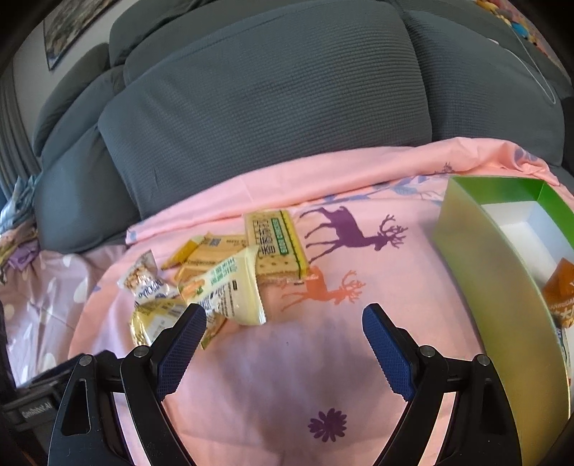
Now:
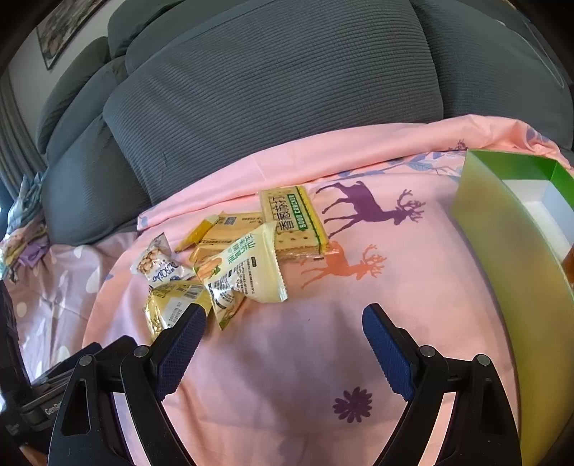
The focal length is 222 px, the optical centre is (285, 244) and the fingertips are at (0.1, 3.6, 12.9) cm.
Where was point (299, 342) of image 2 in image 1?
[277, 363]
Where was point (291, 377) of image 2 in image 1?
[269, 397]
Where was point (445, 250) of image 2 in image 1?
[425, 276]
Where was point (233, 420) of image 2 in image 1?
[213, 436]
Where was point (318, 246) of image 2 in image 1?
[298, 271]
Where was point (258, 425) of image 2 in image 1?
[237, 441]
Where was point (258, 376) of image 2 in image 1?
[237, 394]
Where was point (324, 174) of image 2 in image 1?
[309, 198]
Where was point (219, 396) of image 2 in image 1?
[200, 412]
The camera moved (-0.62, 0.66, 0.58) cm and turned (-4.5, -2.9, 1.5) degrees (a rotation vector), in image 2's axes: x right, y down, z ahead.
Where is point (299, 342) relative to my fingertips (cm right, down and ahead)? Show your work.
Match in image 1: (277, 363)
Lens distortion: too large to triangulate
Depth ≈ 15.1 cm
Right of the camera ≈ 1.0 cm
Down from the camera ≈ 7.1 cm
From the fingertips = (right, down, depth) − fingertips = (1.0, 7.1, 15.1) − (0.1, 3.6, 12.9) = (0.9, 3.5, 2.2) cm
Would closing now pinch that exact spot? no
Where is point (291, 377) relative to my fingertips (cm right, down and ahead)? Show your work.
Match in image 1: (269, 397)
Lens distortion: too large to triangulate
Depth ≈ 13.3 cm
Right of the camera ≈ 0.4 cm
Down from the camera ≈ 9.2 cm
From the fingertips = (right, down, depth) − fingertips = (0.4, 9.2, 13.3) − (0.1, 3.6, 12.9) = (0.3, 5.6, 0.4) cm
Would closing now pinch that exact spot? no
